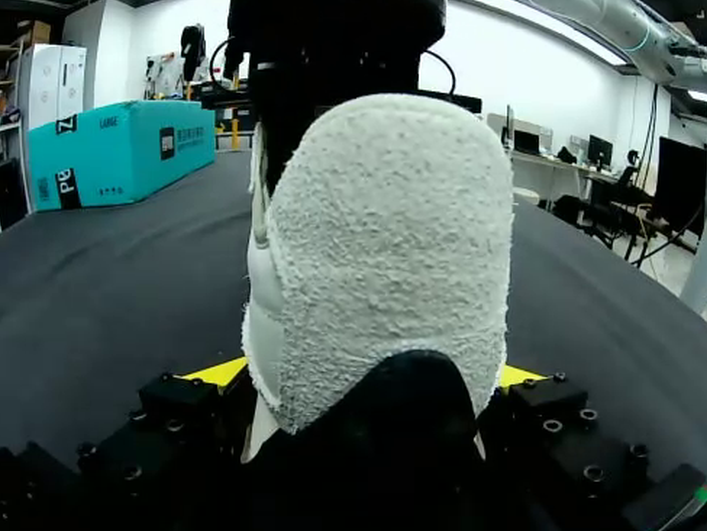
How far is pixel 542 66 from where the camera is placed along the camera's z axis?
266.5cm

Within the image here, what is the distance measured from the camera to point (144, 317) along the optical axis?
0.532 ft

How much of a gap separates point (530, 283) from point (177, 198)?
0.464 m

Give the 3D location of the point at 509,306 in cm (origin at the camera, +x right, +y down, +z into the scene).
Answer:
(11.2, 3.1, 20.0)

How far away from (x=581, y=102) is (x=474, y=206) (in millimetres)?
4701

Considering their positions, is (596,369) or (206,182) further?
(206,182)

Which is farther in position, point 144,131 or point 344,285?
point 144,131

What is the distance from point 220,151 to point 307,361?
1009 mm

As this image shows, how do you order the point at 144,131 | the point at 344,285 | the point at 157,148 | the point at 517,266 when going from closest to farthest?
the point at 344,285, the point at 517,266, the point at 144,131, the point at 157,148

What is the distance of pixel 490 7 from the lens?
2251mm

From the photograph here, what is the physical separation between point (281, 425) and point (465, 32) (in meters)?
3.798

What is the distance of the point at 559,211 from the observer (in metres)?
3.016

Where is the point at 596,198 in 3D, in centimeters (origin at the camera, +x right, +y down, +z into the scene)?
(250.5, -65.4, 237.5)

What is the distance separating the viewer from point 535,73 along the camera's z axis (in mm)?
2718

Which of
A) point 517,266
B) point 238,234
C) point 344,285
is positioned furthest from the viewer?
point 238,234

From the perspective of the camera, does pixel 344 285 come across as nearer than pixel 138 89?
Yes

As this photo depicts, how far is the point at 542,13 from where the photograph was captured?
2.041m

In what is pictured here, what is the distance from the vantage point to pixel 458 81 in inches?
110.15

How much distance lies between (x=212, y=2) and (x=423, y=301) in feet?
12.900

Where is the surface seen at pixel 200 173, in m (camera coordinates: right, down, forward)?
(-0.325, -0.189, 0.569)

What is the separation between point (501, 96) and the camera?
9.434ft

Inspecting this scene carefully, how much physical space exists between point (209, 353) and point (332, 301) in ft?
0.384

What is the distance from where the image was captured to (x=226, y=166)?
643 mm
